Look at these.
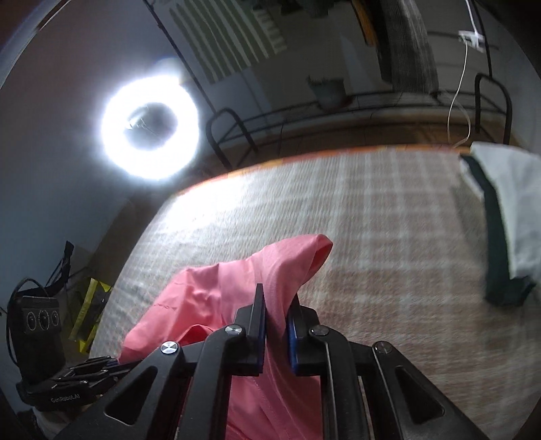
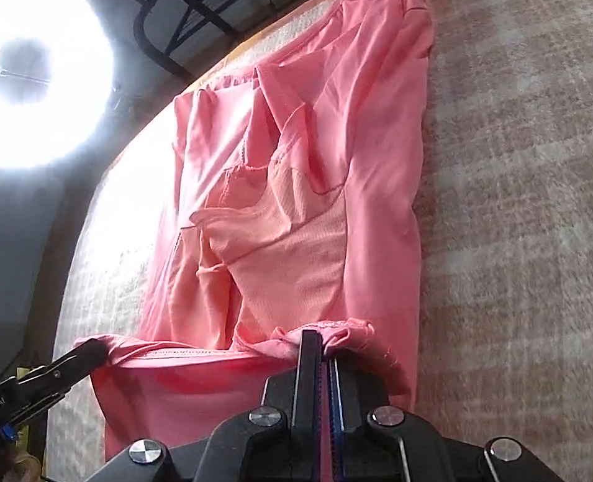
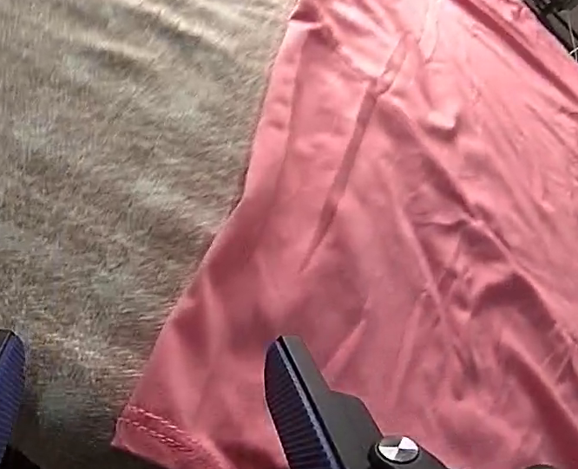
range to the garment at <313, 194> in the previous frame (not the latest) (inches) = 7.6
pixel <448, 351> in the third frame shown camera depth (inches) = 8.4
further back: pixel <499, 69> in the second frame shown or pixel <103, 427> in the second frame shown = pixel <103, 427> in the second frame shown
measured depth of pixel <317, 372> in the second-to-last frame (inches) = 3.8
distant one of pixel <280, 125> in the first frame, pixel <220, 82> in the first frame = pixel <220, 82> in the first frame
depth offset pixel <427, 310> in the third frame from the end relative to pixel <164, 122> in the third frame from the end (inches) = -10.3
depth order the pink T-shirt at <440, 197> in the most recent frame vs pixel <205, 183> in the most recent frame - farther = pink T-shirt at <440, 197> in the most recent frame
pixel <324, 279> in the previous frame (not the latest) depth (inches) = 6.8
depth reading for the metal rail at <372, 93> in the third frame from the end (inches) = 28.3
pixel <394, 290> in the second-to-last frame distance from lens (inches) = 5.9
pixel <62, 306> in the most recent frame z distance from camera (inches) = 5.6
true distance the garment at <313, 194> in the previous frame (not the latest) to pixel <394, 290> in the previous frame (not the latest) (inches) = 2.7
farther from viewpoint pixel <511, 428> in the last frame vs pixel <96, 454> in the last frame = pixel <511, 428> in the last frame
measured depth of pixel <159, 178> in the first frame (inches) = 20.2
